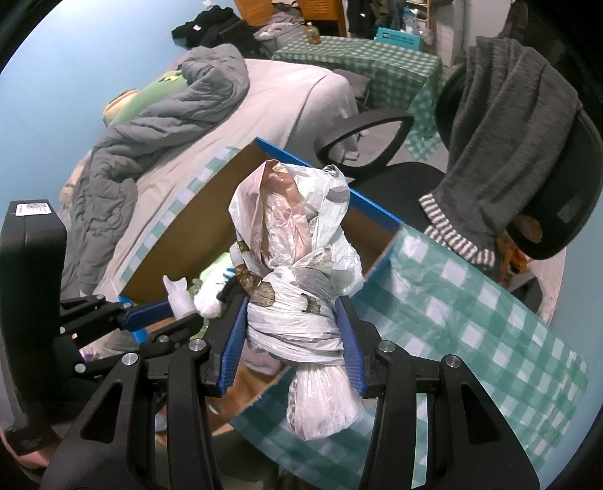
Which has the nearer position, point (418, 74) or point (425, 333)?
point (425, 333)

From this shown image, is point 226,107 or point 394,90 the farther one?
point 394,90

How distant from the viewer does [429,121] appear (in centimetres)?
104.5

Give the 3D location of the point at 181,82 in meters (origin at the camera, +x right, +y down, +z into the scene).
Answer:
(-0.622, -0.911, 0.966)

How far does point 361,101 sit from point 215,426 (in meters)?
1.492

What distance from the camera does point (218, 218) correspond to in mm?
335

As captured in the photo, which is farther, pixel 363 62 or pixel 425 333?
pixel 363 62

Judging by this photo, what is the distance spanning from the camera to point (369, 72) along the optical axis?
104.8 centimetres

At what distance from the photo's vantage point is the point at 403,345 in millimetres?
249

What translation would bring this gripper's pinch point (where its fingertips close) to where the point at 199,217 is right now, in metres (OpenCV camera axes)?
(-0.130, -0.074, 0.176)

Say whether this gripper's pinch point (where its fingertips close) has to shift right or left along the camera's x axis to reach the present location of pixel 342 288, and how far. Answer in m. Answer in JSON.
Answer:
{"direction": "right", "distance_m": 0.025}

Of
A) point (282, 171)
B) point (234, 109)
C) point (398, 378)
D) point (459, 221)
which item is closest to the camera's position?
point (398, 378)

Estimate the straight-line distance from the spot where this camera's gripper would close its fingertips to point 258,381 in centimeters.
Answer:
21.6

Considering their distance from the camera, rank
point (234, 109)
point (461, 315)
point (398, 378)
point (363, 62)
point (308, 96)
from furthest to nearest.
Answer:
point (363, 62)
point (234, 109)
point (308, 96)
point (461, 315)
point (398, 378)

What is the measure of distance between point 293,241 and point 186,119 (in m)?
1.016

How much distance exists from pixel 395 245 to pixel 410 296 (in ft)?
0.239

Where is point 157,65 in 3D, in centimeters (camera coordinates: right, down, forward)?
(-106.4, -141.9, 119.4)

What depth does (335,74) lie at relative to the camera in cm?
90.7

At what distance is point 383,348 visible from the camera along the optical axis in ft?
0.234

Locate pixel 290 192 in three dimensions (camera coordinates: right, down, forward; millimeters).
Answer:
(-1, -25, 112)

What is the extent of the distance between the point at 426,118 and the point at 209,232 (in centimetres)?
134.0

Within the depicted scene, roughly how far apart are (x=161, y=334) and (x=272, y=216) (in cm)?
10.7

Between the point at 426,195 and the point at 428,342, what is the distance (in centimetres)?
42.1

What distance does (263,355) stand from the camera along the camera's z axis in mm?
229

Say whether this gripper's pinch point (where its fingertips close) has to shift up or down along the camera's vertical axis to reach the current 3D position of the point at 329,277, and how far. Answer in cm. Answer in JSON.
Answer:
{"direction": "up", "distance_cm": 2.1}

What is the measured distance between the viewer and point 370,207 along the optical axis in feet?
0.701

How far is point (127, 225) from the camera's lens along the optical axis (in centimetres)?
85.8
